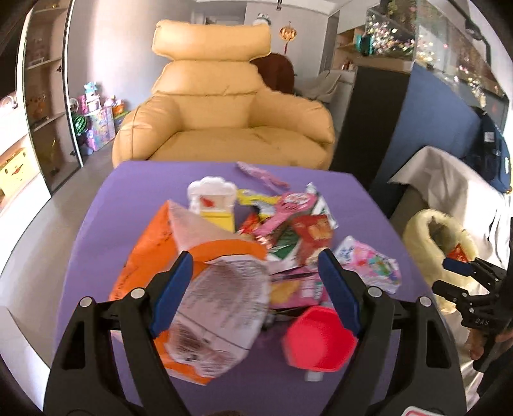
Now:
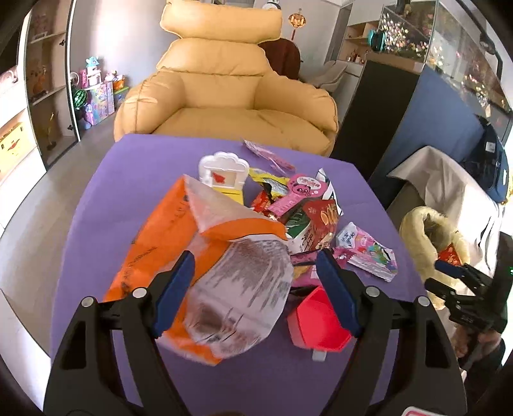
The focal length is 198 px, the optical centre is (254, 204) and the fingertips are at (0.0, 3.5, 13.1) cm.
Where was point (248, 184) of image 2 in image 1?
[238, 206]
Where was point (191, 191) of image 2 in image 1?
[173, 215]
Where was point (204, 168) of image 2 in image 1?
[190, 194]
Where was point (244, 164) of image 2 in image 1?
[232, 187]
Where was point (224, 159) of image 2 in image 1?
[210, 184]
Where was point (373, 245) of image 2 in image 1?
[374, 257]
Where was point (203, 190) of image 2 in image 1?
[184, 215]
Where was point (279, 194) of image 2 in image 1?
[268, 215]
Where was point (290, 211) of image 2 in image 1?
[277, 231]
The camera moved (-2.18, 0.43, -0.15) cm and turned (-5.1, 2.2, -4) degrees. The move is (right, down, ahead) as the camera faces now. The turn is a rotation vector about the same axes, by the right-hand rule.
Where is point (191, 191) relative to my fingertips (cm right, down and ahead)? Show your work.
Match in image 1: (173, 215)
Lens distortion: too large to triangulate
Depth: about 15.2 cm
Right of the camera: about -5.0 cm
Down from the camera: about -1.1 cm
Offset = (right, down, depth) - fingertips = (-5.0, -1.1, 15.2) - (0.0, 3.5, 13.1) = (-5.0, -4.6, 2.1) cm
Between the fingers? no
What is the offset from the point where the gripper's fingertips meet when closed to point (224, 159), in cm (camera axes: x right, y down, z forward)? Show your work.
Match in image 1: (210, 184)
Lens distortion: small
Without the rotation = (210, 184) rotated by (5.1, -2.2, 4) degrees = (203, 162)
Parallax in x = 203 - 224 = -21 px
Pixels from centre = 203 - 254 = -51 px
Depth = (focal length * move right - pixels from centre * move ahead) / parallax = (198 * (-2.18) - (-51) * (-0.15)) / (-21) = (-431.64 - 7.65) / (-21) = -439.29 / (-21) = 20.9 cm
Right of the camera = (x - centre x) * depth / focal length = (224 - 254) * 20.9 / 198 = -3.2 cm
Down from the camera = (y - centre y) * depth / focal length = (159 - 204) * 20.9 / 198 = -4.7 cm
Offset = (right, down, depth) - fingertips = (-3.2, -4.7, 20.9) - (0.0, 3.5, 13.1) = (-3.2, -8.2, 7.8) cm
Between the fingers? no
